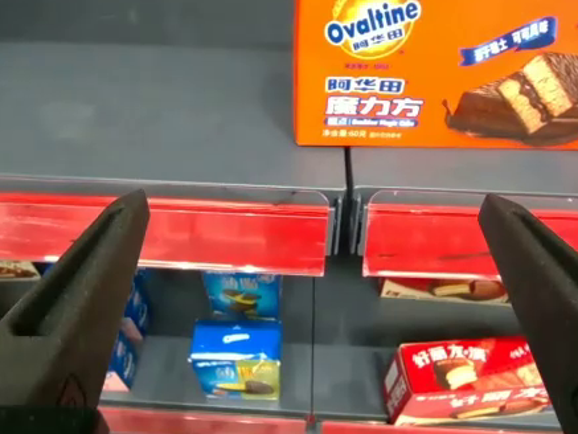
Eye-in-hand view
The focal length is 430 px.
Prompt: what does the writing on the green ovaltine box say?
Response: the ovaltine box is orange, not green

Prompt: Check whether the distance from the camera to the orange box at column 487, row 61 is below 12 in. Return a boolean.
Response: True

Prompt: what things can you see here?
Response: snack boxes, grey shelves, red shelf strips, dark gripper fingers

Prompt: distance camera the surface at column 156, row 80
Response: 11.5 in.

Prompt: How far away from the viewer does the surface at column 232, row 61 sit?
Response: About 12.1 in from the camera.

Prompt: Taking the surface at column 562, row 212 as the closer one, how much farther is the surface at column 389, row 376?
Response: The surface at column 389, row 376 is 11.6 in farther back.

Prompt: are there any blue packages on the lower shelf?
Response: yes, there are

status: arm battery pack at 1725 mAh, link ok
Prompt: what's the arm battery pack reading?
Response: the arm battery pack is at 1725 mAh.

